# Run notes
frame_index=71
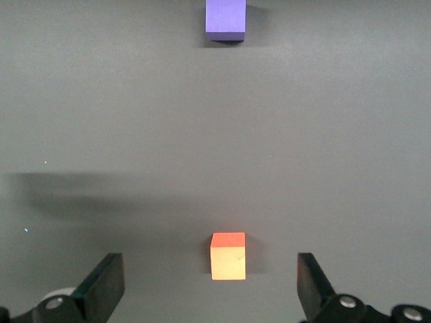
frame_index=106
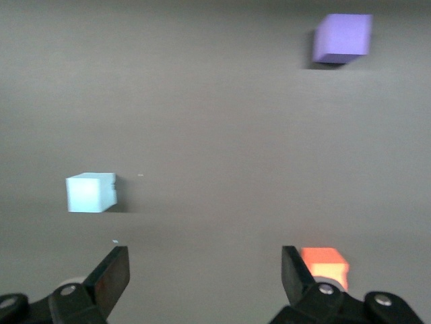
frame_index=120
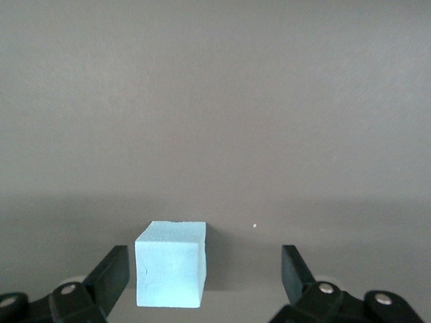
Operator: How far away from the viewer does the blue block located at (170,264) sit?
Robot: 0.232 meters
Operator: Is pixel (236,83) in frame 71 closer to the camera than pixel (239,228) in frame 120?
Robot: no
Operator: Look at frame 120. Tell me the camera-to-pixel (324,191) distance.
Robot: 0.281 meters
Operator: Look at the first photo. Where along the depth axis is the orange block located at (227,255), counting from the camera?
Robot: 0.521 meters
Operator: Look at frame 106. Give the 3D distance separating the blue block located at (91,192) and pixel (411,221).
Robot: 0.604 meters
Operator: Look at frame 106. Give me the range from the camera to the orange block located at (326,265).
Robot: 0.463 meters
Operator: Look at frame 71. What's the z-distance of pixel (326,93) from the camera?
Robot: 0.509 meters
